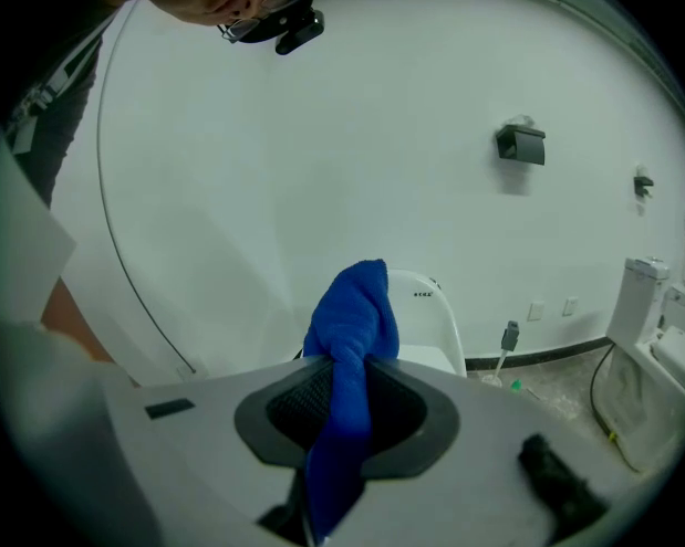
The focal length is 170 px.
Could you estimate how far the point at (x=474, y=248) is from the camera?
approx. 54.3 centimetres
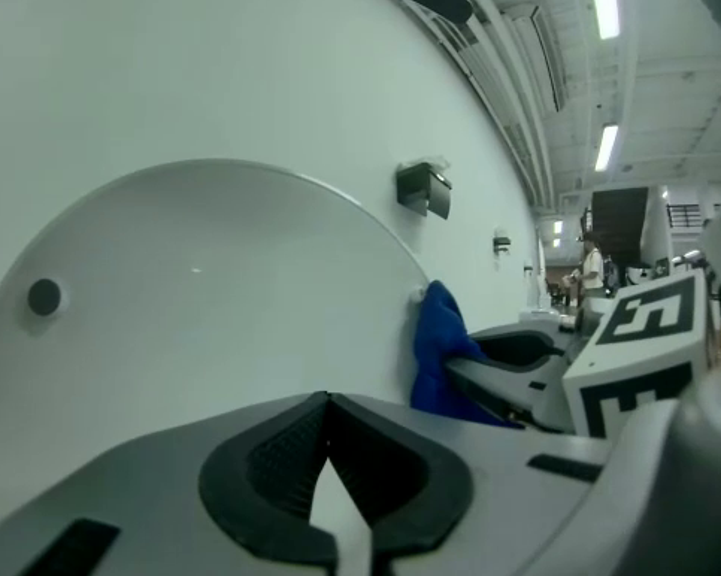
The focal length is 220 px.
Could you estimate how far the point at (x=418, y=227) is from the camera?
approx. 72.9 centimetres
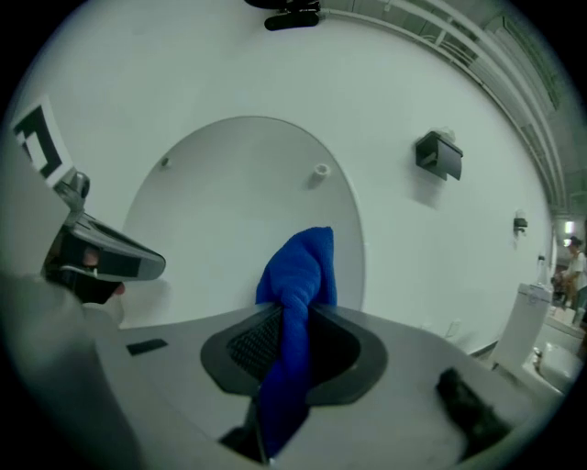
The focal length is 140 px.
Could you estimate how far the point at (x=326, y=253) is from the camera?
approx. 11.3 centimetres
